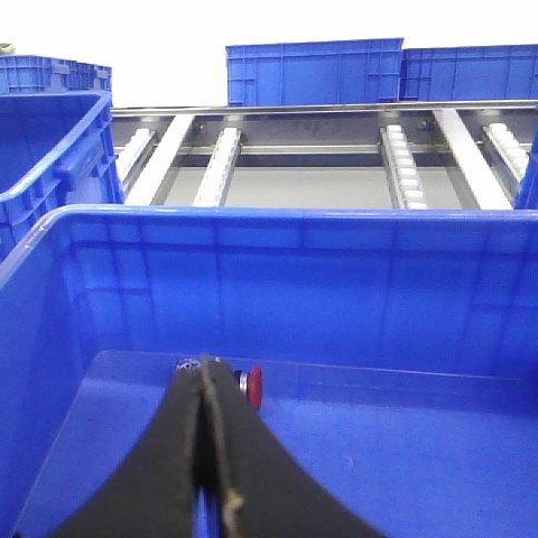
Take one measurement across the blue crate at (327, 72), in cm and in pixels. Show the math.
Actual size: about 41.5 cm
Edge pixels: (229, 76), (399, 69)
Size in the image = sqrt((399 - 229)^2 + (76 - 69)^2) = 170 px
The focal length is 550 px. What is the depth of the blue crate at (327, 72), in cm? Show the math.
Distance from the camera = focal length * actual size / size in the image = 550 * 41.5 / 170 = 134.3 cm
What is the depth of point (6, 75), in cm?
153.6
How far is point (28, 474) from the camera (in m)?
0.421
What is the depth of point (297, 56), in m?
1.382
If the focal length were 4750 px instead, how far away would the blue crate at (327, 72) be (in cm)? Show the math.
Distance from the camera = focal length * actual size / size in the image = 4750 * 41.5 / 170 = 1159.6 cm
